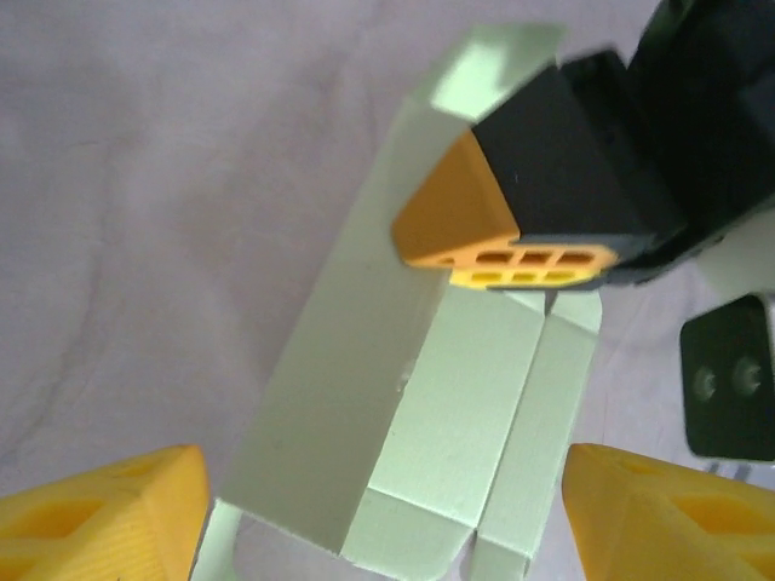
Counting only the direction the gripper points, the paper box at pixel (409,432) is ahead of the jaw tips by 6.0 inches.
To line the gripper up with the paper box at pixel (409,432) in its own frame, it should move 0.7 inches to the right and 5.1 inches down.
